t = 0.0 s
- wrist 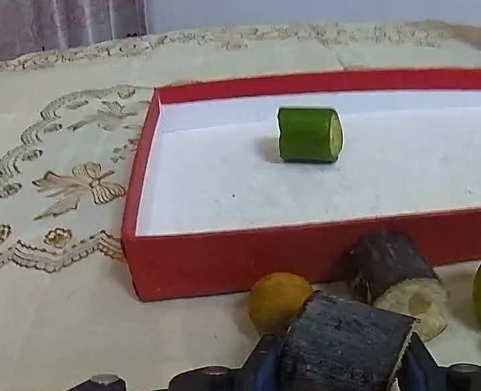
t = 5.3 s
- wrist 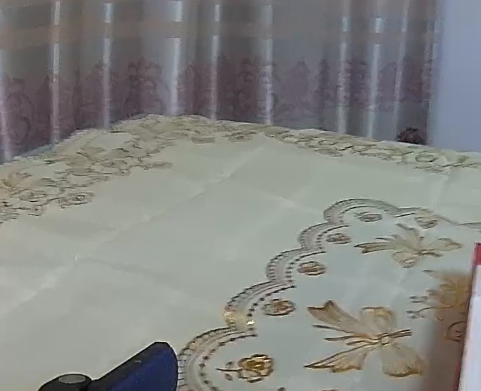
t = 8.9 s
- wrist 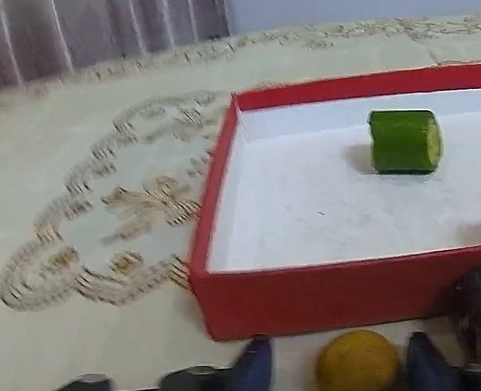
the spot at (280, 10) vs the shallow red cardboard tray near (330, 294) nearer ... shallow red cardboard tray near (330, 294)
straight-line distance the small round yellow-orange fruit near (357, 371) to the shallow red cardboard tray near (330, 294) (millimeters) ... 39
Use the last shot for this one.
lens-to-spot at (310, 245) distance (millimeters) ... 224
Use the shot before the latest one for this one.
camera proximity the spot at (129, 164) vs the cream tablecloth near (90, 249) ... cream tablecloth near (90, 249)
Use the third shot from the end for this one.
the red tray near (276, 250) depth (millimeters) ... 198
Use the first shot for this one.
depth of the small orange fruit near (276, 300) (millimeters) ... 178
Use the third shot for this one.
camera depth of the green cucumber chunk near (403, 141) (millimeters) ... 244
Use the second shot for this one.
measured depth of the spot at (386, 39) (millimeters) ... 1199
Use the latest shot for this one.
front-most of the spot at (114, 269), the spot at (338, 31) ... spot at (114, 269)
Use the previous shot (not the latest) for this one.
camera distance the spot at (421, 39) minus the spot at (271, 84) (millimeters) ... 240
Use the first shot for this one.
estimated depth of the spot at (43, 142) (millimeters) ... 379
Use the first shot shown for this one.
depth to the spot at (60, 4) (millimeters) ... 1133
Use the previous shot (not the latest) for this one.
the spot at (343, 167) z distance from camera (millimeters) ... 519
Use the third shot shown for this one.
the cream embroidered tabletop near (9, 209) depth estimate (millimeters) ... 332
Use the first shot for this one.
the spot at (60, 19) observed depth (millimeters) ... 1151
